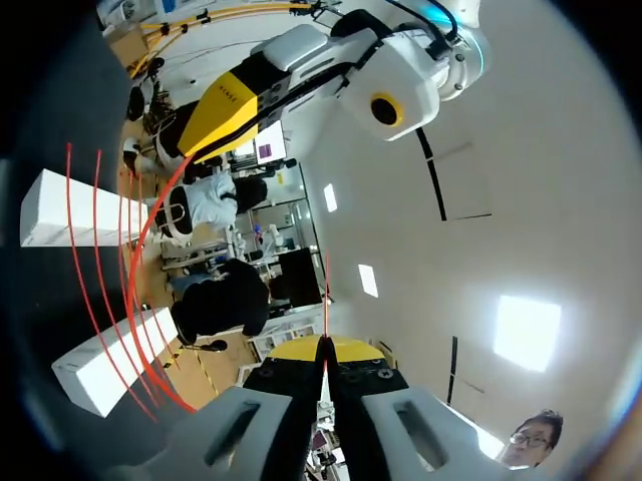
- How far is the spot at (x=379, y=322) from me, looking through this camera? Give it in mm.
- roughly 3702 mm
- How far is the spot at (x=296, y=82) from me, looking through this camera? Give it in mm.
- roughly 93 mm
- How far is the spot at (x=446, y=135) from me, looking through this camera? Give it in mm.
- roughly 1420 mm
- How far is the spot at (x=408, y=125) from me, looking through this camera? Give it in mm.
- roughly 123 mm
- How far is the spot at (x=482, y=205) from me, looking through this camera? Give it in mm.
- roughly 1297 mm
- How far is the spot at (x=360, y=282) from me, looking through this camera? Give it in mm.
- roughly 4260 mm
